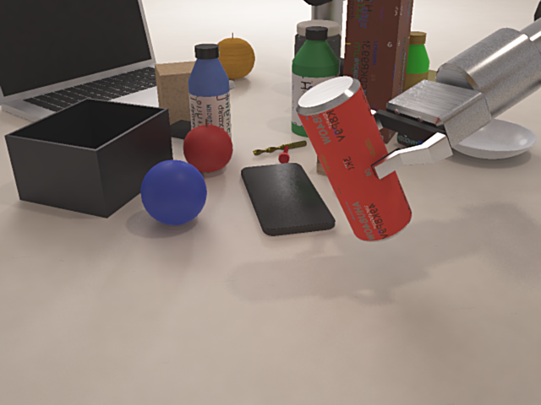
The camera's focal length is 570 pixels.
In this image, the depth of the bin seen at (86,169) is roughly 58.6 centimeters.
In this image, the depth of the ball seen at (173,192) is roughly 55.1 centimeters.
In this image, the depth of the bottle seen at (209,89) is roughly 70.0 centimeters.
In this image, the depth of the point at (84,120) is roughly 72.2 centimeters.
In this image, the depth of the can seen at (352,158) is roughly 43.9 centimeters.
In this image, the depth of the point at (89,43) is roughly 102.1 centimeters.
